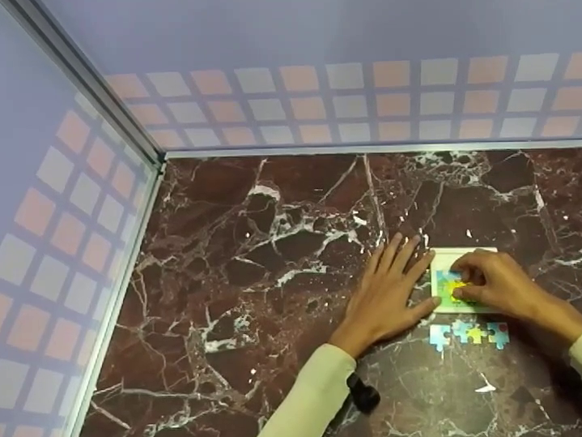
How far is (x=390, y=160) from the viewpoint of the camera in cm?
79.2

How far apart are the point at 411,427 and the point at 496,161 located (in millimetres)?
481

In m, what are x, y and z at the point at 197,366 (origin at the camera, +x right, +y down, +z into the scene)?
(-0.141, 0.229, 0.687)

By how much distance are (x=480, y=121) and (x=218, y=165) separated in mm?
517

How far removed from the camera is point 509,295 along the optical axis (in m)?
0.53

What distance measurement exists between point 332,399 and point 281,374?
0.12 metres

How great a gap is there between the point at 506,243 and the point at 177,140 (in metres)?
0.68

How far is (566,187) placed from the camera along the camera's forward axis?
67.7cm

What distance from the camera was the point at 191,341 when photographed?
71.1 centimetres

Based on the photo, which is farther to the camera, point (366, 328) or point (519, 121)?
point (519, 121)

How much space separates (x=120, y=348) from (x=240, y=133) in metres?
0.44

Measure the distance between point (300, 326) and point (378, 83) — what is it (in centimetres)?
42.3

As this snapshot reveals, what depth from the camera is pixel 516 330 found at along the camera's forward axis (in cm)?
58.6

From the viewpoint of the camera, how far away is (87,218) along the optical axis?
80.4 cm

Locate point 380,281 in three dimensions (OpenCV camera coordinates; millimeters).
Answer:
(139, 97, 643)

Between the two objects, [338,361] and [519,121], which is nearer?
[338,361]

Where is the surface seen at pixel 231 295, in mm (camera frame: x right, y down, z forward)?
(-95, 129, 736)

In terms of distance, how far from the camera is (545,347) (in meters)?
0.56

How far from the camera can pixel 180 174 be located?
2.942 ft

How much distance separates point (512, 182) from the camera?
2.322 ft
